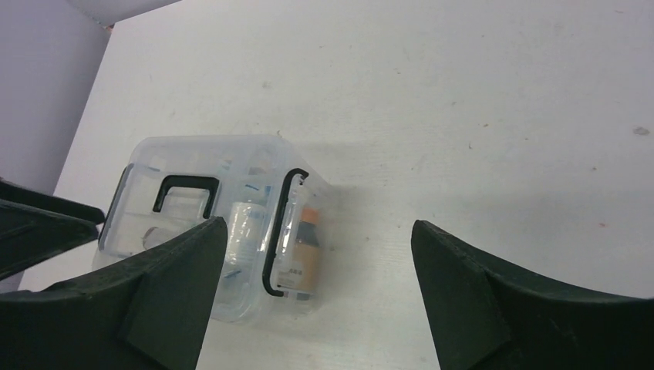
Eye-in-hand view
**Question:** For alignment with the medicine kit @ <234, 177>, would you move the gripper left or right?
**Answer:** left

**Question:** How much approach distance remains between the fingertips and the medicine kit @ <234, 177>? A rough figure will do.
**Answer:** 13cm

